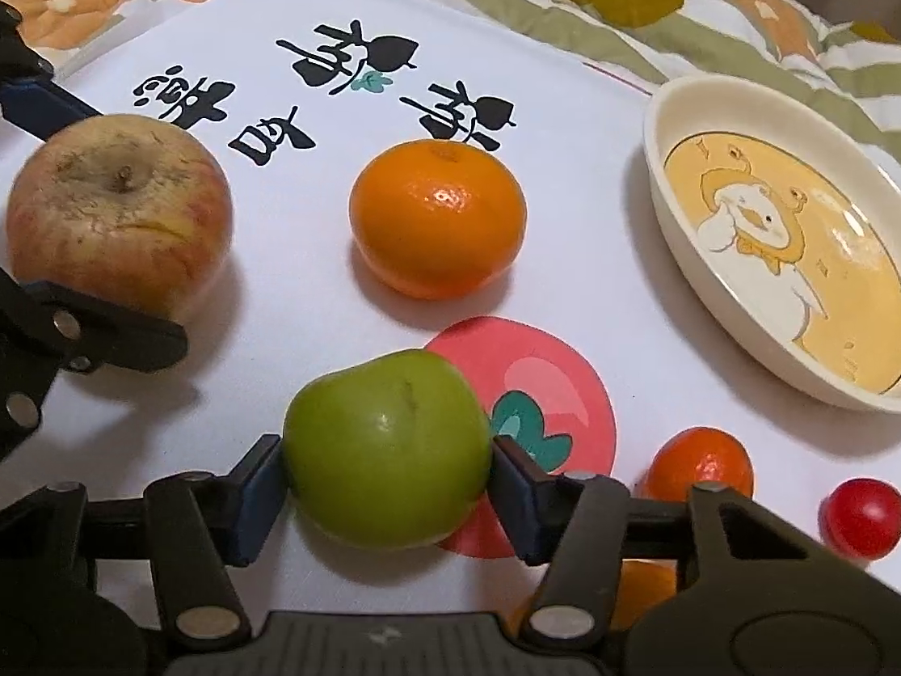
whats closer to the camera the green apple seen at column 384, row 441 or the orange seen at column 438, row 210 The green apple.
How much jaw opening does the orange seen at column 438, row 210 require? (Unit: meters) 0.057m.
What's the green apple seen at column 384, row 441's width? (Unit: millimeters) 46mm.
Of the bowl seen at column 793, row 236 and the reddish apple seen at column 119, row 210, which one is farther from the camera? The bowl.
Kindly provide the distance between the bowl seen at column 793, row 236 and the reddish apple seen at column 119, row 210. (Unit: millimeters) 288mm.
